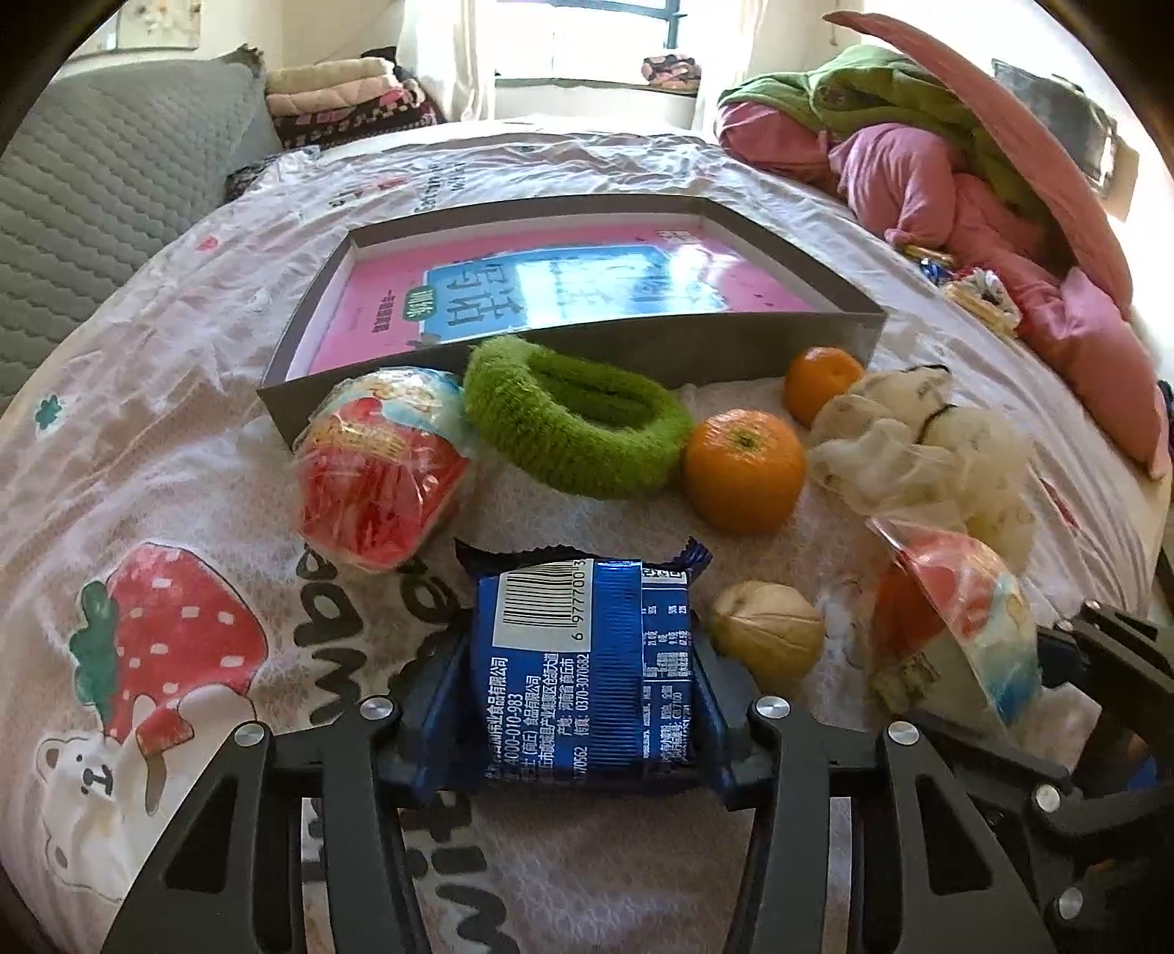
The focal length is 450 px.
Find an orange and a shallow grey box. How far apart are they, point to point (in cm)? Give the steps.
Orange: pixel (743, 459), depth ≈ 12.5 cm
Shallow grey box: pixel (715, 346), depth ≈ 17.8 cm
Offset across the image ≈ 5.5 cm
Depth offset = 17.8 - 12.5 = 5.3 cm
Distance = √(offset across the image² + depth offset²) = √(5.5² + 5.3²) = 7.6 cm
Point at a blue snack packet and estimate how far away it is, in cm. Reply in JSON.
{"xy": [580, 654], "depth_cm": 9.3}
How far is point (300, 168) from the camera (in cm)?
61.3
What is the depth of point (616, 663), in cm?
9.3
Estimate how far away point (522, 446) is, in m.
0.113
